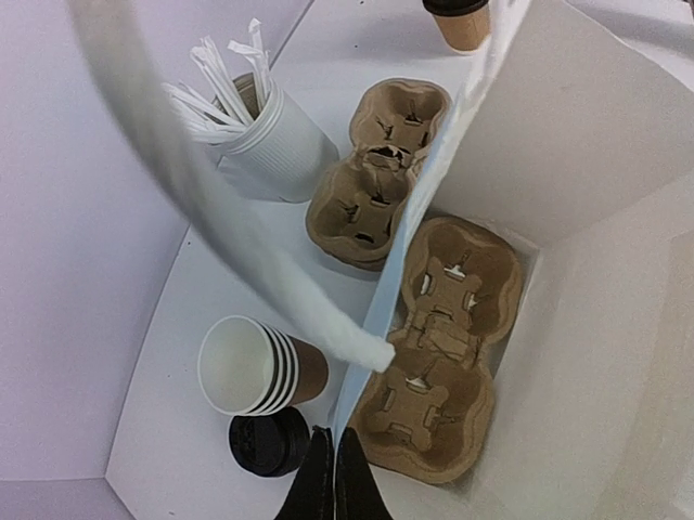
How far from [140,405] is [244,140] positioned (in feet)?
1.541

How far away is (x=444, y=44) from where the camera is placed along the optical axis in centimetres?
46.1

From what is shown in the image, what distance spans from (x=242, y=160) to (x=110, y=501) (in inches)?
25.39

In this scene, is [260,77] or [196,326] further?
[196,326]

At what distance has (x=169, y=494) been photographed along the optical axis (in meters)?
0.446

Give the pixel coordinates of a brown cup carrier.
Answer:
(445, 347)

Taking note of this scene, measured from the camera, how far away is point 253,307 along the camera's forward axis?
473 mm

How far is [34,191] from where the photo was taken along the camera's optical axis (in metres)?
0.378

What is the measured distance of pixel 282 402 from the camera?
0.306m

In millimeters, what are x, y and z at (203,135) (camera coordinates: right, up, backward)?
(-140, 123, -356)

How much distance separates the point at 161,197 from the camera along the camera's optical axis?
55.5 cm

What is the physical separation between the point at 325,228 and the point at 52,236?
0.393 metres

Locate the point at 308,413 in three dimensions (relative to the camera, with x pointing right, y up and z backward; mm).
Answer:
(-32, -182, -394)

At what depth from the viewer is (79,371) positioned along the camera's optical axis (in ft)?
1.578

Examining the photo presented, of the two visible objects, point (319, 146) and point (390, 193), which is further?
point (319, 146)

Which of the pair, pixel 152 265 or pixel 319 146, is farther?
pixel 152 265

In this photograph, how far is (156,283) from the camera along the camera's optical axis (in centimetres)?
58.4

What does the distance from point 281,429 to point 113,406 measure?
15.78 inches
